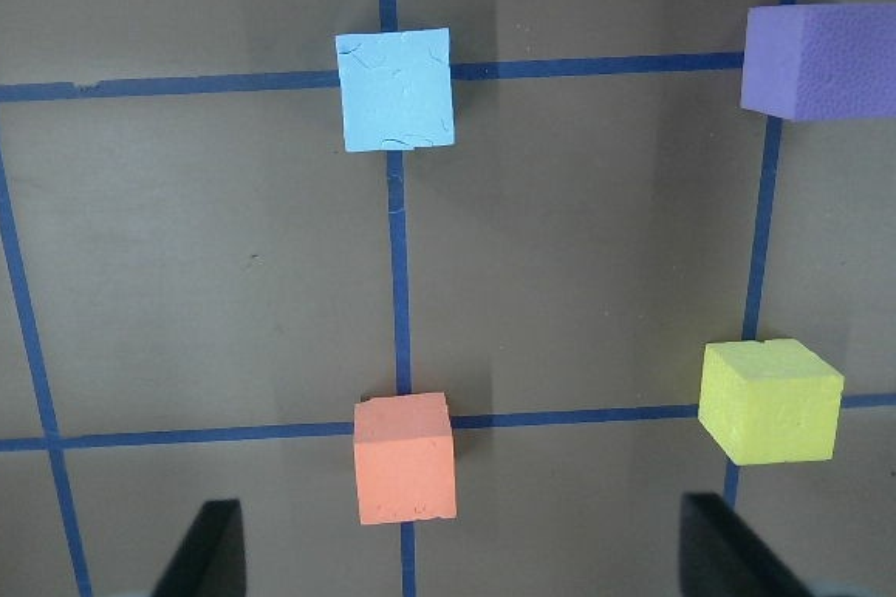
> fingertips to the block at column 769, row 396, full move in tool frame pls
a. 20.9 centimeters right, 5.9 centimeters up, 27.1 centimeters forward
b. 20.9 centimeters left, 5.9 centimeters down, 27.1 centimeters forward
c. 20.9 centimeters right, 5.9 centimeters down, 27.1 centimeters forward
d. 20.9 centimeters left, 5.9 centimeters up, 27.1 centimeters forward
c.
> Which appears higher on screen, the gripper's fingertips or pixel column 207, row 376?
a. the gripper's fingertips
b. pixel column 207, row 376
b.
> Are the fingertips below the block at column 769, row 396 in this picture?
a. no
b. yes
b.
